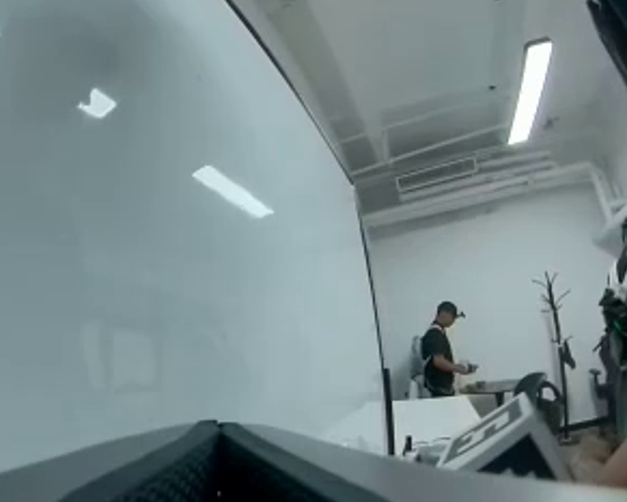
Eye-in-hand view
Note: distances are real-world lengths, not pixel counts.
spatial distance the point at (x=52, y=401) to the point at (x=455, y=128): 404cm
Distance (the point at (x=194, y=1), the point at (x=466, y=117)): 368cm
the point at (x=126, y=291) distance from lens: 16cm
